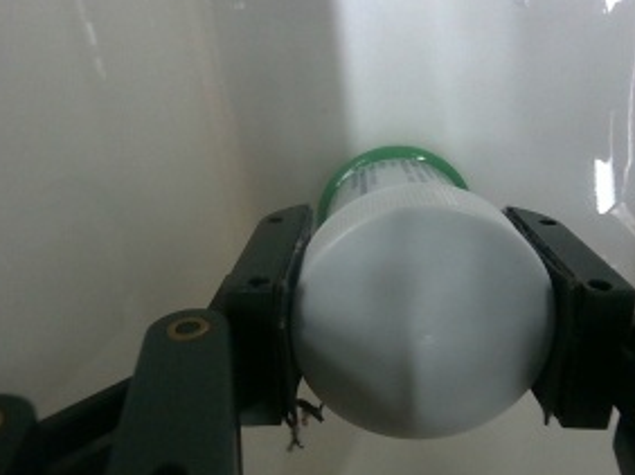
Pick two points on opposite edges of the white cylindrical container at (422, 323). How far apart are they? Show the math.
Real span ~ 4.2 cm
Edge pixels: (302, 267), (549, 328)
Span in the image = sqrt((549 - 302)**2 + (328 - 267)**2) = 254 px
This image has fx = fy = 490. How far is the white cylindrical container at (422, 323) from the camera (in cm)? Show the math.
Distance from the camera = focal length * real span / span in the image = 490 * 4.2 / 254 = 8.1 cm
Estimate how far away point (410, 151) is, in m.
0.129
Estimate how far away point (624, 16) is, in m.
0.114
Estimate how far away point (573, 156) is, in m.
0.129
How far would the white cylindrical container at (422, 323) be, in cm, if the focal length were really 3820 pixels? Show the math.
Distance from the camera = focal length * real span / span in the image = 3820 * 4.2 / 254 = 63.2 cm
